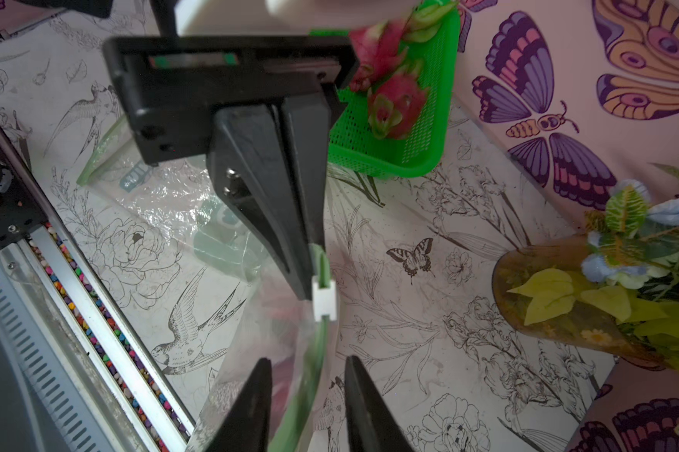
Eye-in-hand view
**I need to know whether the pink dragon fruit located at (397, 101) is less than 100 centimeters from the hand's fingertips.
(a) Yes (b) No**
(a)

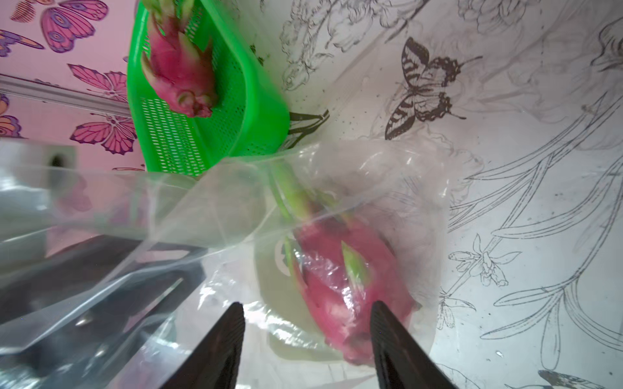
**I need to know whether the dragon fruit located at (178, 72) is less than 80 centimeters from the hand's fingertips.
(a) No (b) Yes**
(b)

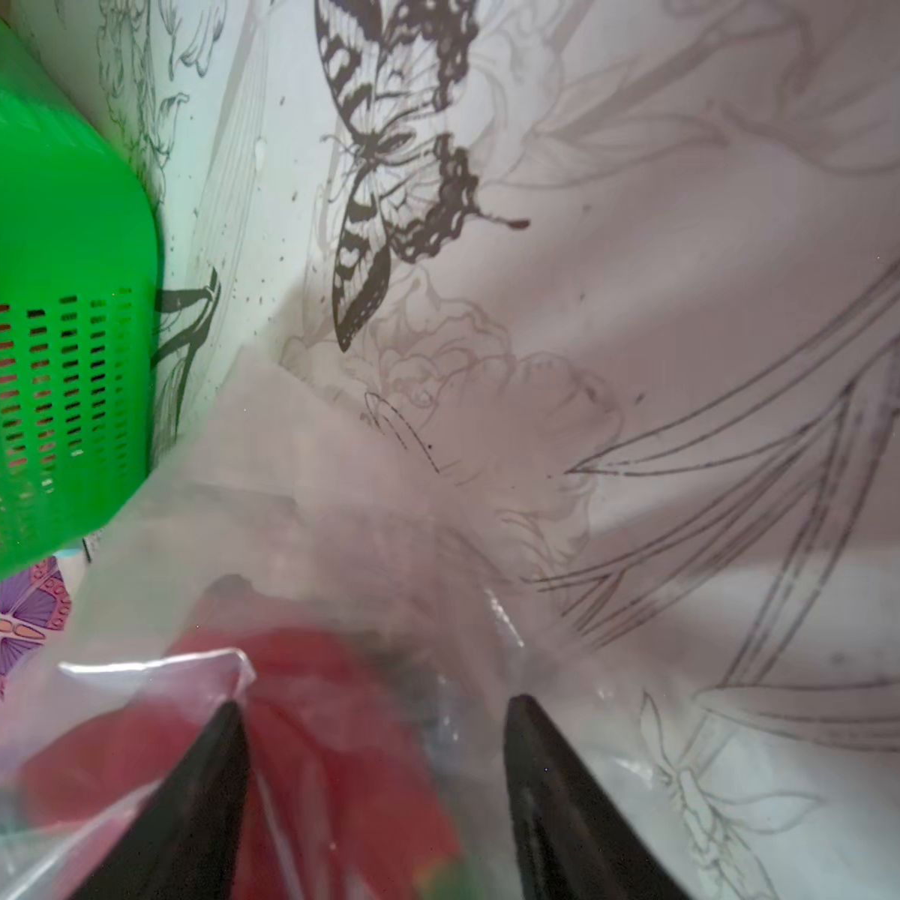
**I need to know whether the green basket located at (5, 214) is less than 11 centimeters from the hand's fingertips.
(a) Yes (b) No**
(b)

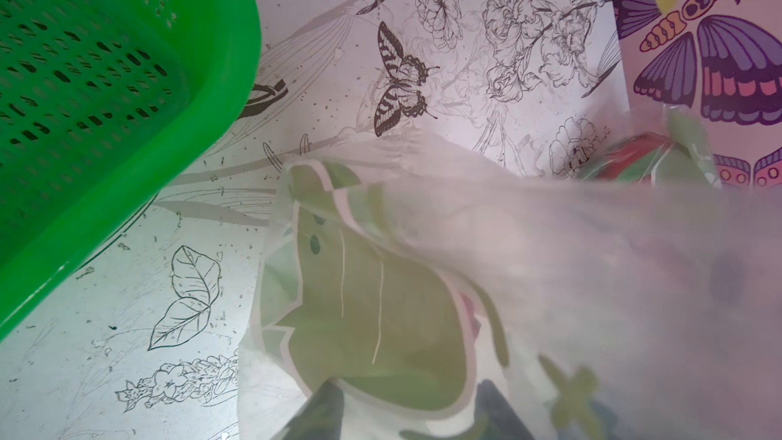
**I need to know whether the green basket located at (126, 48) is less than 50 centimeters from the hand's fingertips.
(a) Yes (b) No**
(a)

